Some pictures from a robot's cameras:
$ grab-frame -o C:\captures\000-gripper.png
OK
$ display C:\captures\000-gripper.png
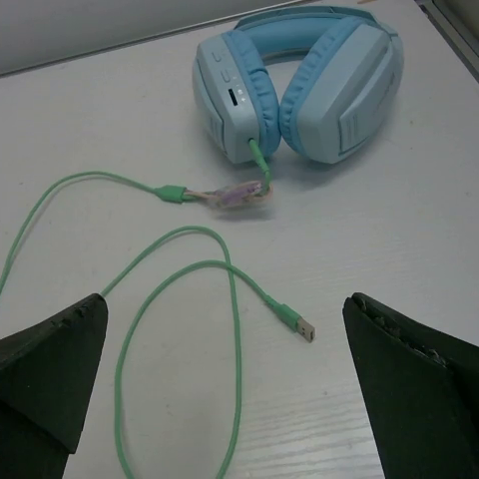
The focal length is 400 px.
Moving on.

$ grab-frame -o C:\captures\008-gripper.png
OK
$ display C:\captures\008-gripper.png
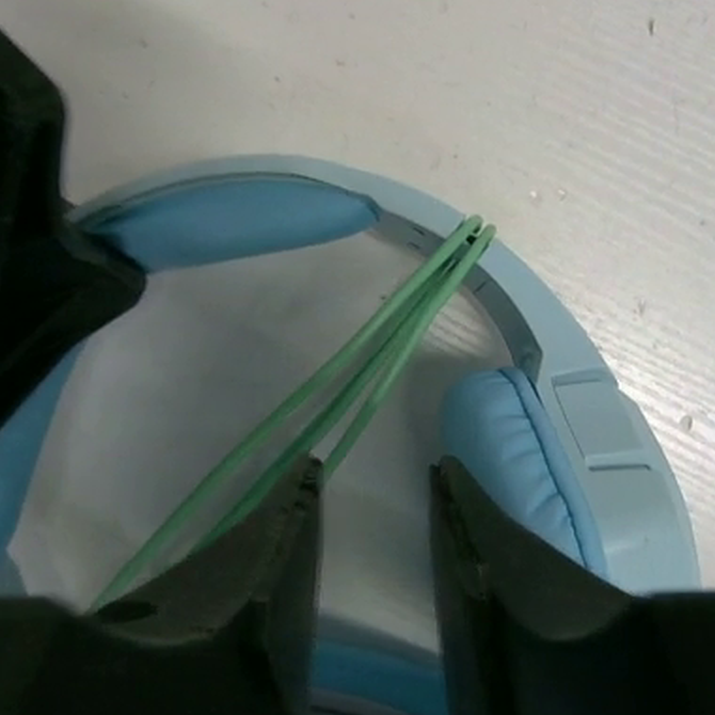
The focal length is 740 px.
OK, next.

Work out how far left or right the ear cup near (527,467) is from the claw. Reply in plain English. Roughly 3.6 centimetres to the right for the ear cup near (527,467).
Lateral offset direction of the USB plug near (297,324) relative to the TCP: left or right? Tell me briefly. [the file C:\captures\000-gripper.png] Should be right.
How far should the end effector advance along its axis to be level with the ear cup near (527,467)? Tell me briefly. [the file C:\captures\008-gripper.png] 1.2 centimetres or so.
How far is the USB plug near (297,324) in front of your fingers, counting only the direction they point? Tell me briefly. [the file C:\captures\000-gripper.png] Something like 5.2 centimetres.
